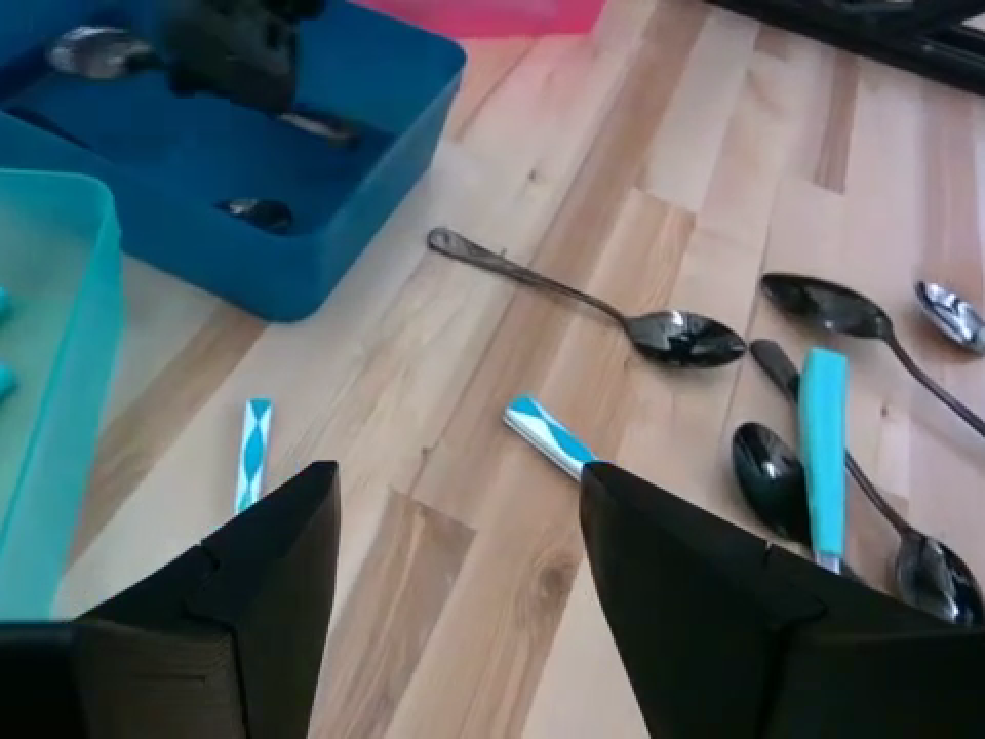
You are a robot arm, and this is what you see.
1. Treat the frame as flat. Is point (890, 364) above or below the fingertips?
Point (890, 364) appears above the fingertips in the frame.
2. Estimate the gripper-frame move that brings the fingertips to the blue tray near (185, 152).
13.6 cm left, 4.6 cm up and 30.9 cm forward to reach the blue tray near (185, 152).
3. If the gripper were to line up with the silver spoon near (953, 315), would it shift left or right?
I'd say right.
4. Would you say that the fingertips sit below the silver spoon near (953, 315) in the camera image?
Yes.
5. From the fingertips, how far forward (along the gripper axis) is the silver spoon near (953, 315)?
I'd say 26.7 cm.
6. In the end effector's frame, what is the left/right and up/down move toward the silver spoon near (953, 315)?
The alignment correction needed for the silver spoon near (953, 315) in the gripper's own frame is 30.2 cm right and 3.9 cm down.
